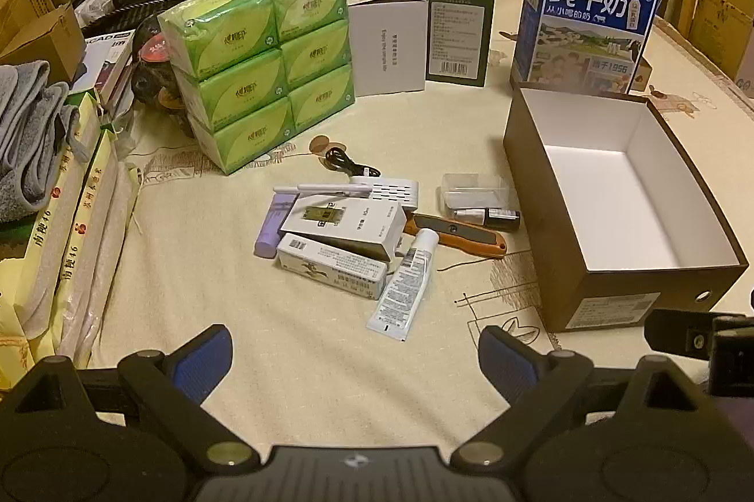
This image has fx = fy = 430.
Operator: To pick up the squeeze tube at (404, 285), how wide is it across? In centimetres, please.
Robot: 4.1 centimetres
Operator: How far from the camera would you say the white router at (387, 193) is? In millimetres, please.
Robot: 518 millimetres
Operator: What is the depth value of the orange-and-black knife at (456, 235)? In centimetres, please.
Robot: 51.9 centimetres
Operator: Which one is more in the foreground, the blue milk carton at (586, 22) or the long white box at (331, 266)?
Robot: the long white box
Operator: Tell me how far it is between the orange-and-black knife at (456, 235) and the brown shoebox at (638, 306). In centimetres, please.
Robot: 24.0 centimetres
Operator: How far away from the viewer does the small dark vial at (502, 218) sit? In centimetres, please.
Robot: 53.0 centimetres
